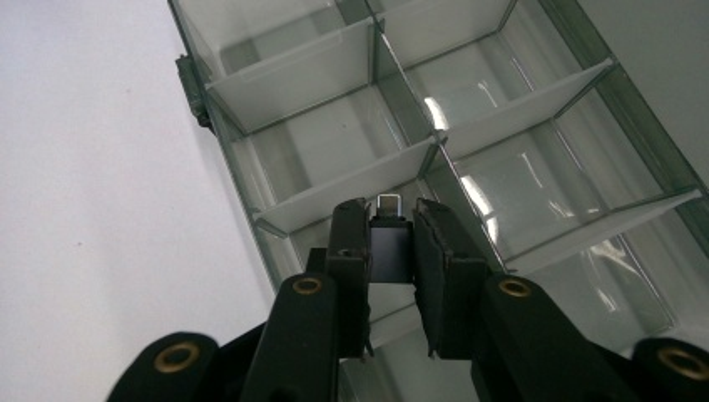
straight-line distance point (97, 195) to the divider near (351, 180)	12.2 cm
the divider near (351, 180) z-depth	11.7 cm
point (450, 166)-point (423, 342) closer to camera	point (450, 166)
point (301, 42) depth estimate	17.1 cm
point (450, 166) distance from point (301, 42)	10.2 cm
deeper of point (261, 226) and point (377, 84)	point (377, 84)
